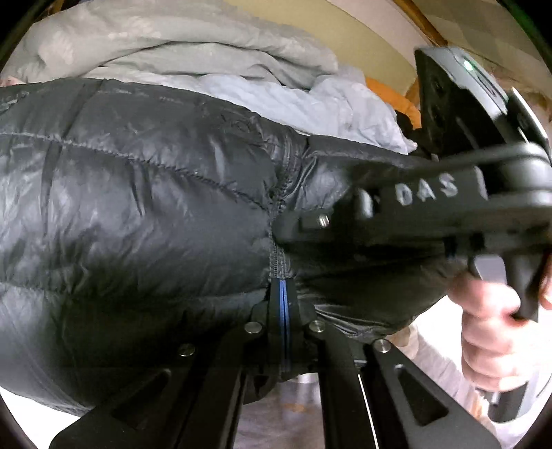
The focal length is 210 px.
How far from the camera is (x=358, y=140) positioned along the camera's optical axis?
516 millimetres

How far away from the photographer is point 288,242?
123 mm

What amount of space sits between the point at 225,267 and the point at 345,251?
0.064m

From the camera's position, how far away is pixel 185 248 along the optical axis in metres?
0.090

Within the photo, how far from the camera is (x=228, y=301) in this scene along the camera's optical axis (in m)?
0.102

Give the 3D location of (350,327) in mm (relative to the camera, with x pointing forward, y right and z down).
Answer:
(119, 48, 62)

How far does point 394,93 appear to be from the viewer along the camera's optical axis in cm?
78.6

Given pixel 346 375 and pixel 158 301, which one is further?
pixel 158 301

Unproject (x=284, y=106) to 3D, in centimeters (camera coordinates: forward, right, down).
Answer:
(37.3, 1.9, -24.7)

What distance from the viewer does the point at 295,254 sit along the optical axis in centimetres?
12.8

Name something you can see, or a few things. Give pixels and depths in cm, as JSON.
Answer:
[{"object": "black puffer jacket", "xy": [138, 207], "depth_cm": 7.9}]

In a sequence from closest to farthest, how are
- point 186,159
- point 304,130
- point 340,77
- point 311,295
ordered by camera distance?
point 186,159 < point 311,295 < point 304,130 < point 340,77

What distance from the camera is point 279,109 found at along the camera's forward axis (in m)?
0.372

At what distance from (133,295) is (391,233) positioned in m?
0.115

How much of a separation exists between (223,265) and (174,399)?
0.226 feet

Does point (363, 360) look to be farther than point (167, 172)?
No

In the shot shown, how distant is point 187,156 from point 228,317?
84mm

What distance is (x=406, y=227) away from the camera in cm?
7.5
